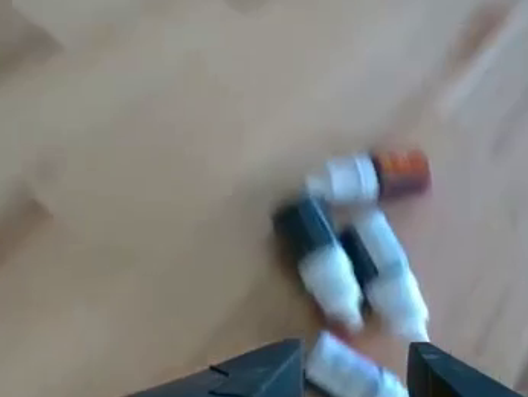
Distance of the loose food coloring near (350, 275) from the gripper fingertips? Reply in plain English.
The loose food coloring near (350, 275) is located 5.7 centimetres from the end effector's fingertips.
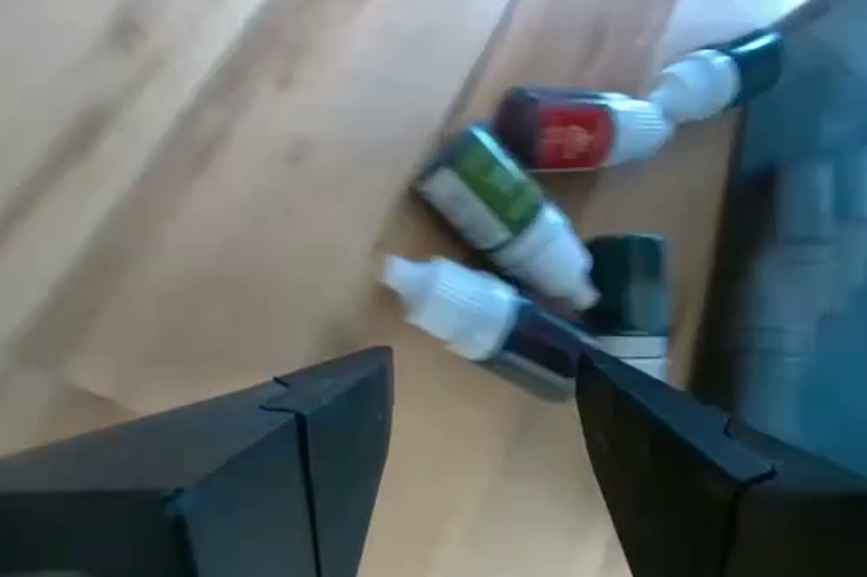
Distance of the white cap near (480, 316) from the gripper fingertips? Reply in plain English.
The white cap near (480, 316) is located 1.0 centimetres from the end effector's fingertips.
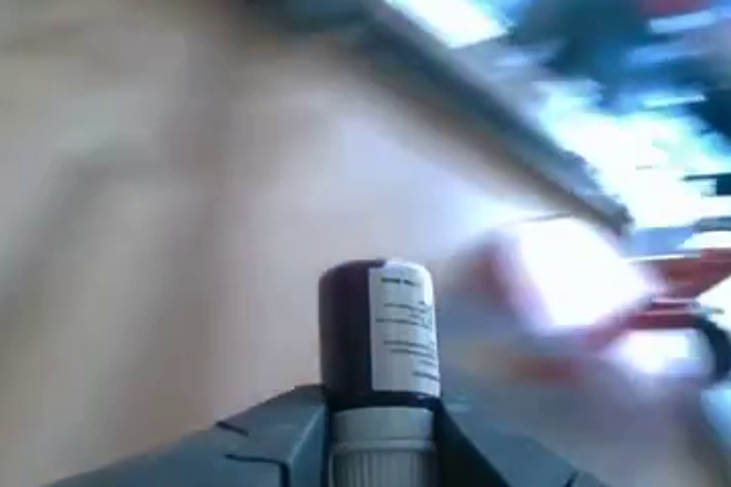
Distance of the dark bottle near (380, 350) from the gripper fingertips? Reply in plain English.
The dark bottle near (380, 350) is located 1.5 centimetres from the end effector's fingertips.
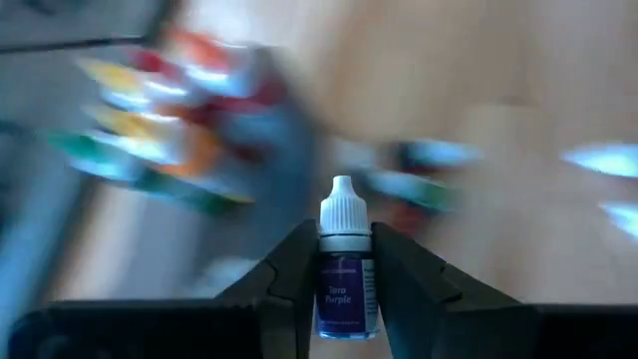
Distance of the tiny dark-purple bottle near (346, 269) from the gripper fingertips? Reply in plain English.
The tiny dark-purple bottle near (346, 269) is located 2.3 centimetres from the end effector's fingertips.
